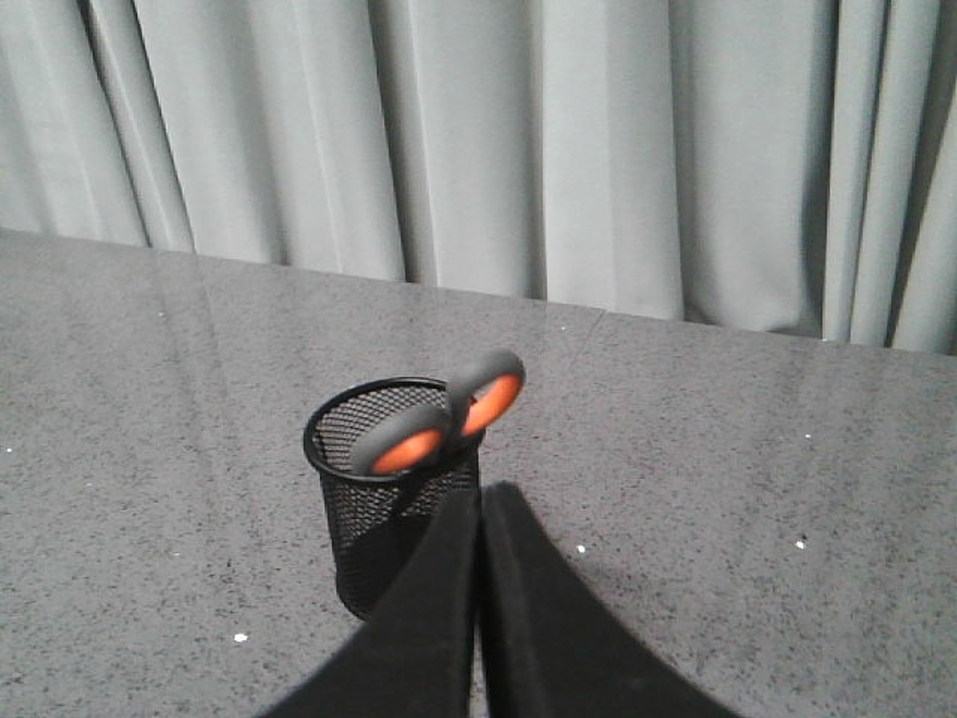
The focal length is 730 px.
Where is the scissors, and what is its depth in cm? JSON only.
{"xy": [420, 434], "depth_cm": 29.8}
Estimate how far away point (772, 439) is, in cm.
49.4
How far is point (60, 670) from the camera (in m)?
0.357
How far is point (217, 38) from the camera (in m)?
0.719
